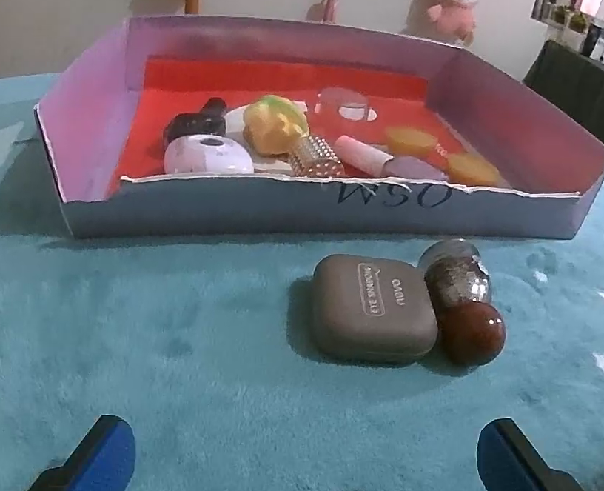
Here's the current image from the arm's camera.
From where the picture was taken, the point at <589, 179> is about 25.8 cm away.
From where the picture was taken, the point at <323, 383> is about 16.1 cm away.
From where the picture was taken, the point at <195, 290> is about 19.0 cm away.
